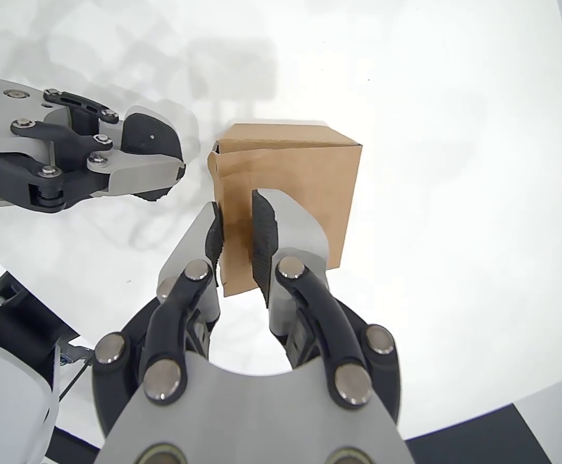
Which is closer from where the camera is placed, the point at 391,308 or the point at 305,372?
the point at 305,372

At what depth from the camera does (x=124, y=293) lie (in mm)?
289

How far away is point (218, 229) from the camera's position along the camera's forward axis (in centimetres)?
11.5

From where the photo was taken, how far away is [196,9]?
161 mm

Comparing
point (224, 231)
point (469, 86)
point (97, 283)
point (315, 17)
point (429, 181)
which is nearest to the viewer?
point (224, 231)

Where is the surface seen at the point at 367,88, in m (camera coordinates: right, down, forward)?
(0.069, -0.114, 0.194)

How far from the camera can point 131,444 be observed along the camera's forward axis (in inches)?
1.99

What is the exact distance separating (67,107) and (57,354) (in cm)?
73.7

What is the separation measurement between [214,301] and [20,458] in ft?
1.50

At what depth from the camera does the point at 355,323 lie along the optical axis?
8.1 cm

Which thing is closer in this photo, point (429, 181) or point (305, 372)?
point (305, 372)

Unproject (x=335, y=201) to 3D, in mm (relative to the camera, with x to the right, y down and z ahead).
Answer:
(30, -18, 149)

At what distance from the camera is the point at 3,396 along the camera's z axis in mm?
301

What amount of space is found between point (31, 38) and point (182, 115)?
0.13 metres

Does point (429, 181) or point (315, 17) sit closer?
point (315, 17)

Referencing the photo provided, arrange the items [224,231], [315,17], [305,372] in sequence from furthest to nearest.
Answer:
[315,17], [224,231], [305,372]

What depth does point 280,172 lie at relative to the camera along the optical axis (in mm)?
134

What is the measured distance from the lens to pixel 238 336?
32.7 centimetres

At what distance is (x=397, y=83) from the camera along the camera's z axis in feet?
0.63

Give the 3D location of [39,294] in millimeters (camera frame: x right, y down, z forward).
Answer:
(-301, 80, 288)

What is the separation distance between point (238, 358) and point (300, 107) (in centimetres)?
31.8

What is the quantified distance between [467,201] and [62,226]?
1.342ft

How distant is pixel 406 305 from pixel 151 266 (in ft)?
0.96
